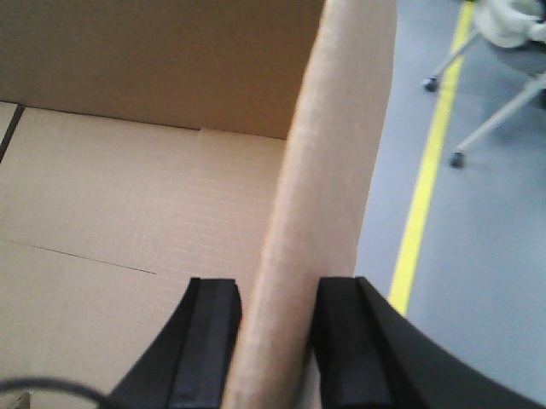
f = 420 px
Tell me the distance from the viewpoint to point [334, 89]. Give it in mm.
111 millimeters.
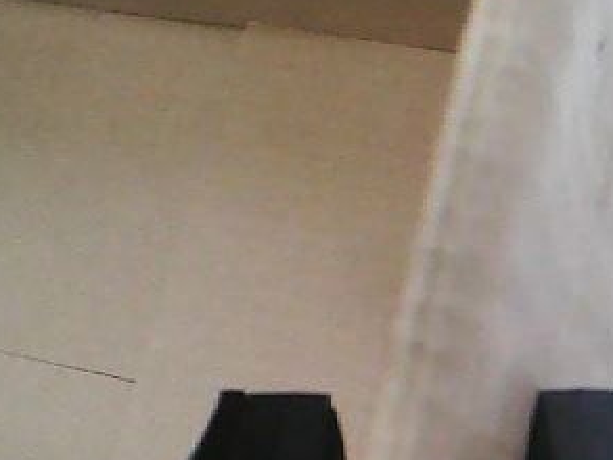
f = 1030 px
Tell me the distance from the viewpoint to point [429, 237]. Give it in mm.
83 millimeters.
